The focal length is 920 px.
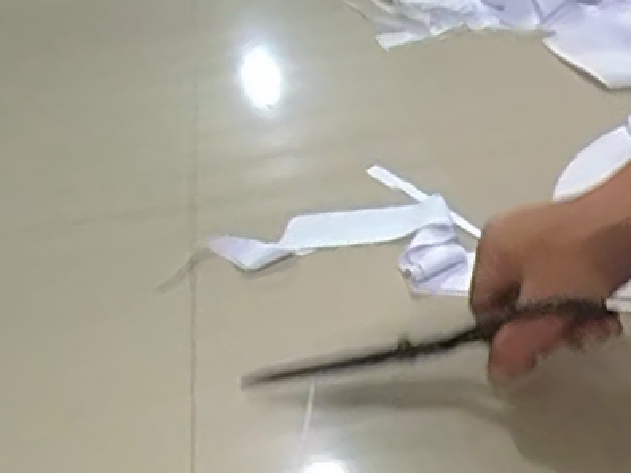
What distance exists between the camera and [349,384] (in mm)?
567

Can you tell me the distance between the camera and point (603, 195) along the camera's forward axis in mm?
490

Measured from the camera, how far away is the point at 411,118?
0.89 meters

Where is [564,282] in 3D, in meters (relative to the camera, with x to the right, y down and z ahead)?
(0.134, 0.025, 0.489)

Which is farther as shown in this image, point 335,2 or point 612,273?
point 335,2

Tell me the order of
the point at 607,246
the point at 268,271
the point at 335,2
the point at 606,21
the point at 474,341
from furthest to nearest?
the point at 335,2
the point at 606,21
the point at 268,271
the point at 474,341
the point at 607,246

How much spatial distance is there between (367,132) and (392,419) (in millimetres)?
378

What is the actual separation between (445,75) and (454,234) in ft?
0.88

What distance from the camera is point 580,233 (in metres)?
0.48

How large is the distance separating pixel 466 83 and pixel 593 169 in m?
0.22

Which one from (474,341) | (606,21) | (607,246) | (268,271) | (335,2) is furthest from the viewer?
(335,2)

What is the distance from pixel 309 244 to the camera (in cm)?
66.0

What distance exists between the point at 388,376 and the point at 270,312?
116 millimetres

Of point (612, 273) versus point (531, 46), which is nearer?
point (612, 273)

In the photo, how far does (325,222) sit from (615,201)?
0.804ft

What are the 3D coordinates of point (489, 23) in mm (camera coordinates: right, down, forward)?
(167, -204, 873)

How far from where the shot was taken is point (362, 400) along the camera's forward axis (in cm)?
56.4

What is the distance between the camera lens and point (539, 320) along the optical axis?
0.51 metres

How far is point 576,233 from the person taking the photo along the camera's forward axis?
48.6 cm

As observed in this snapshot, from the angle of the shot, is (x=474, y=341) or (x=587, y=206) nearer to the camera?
(x=587, y=206)

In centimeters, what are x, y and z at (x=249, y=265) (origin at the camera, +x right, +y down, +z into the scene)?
(-4.6, 2.0, 64.2)

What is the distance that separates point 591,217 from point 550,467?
147 mm

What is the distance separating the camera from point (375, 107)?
860 mm
